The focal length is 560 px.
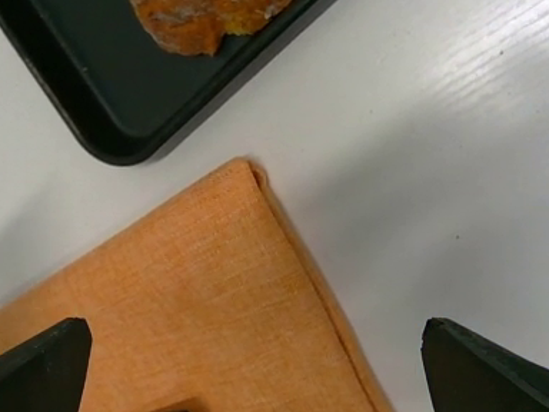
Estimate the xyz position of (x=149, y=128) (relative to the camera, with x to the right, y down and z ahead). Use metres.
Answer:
(-0.076, -0.047, 0.343)

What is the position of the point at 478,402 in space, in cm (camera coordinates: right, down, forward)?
(4.0, 3.9, 10.9)

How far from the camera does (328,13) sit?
288 mm

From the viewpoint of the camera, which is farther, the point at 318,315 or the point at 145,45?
the point at 145,45

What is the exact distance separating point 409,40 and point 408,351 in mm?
161

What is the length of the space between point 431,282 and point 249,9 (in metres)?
0.17

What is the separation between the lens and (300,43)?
29.6 cm

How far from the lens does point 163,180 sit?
0.34 metres

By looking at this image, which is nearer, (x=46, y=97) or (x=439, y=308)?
(x=439, y=308)

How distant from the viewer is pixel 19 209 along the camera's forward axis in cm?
40.1

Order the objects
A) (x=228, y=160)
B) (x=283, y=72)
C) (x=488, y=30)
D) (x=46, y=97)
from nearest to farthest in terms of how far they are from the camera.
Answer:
(x=488, y=30)
(x=283, y=72)
(x=228, y=160)
(x=46, y=97)

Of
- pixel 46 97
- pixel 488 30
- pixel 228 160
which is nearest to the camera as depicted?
pixel 488 30

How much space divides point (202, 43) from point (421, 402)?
0.23 metres

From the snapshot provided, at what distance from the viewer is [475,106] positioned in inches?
10.55

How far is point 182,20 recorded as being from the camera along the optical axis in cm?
29.8

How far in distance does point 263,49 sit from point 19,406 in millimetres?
218

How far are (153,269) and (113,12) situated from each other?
15.4 centimetres

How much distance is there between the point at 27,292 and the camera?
388 millimetres

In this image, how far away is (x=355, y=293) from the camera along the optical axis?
1.016 feet

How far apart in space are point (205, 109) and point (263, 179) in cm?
5.4

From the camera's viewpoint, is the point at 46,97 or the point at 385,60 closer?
the point at 385,60

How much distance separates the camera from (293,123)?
1.001 feet

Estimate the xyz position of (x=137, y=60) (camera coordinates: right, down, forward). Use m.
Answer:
(-0.081, -0.085, 0.338)
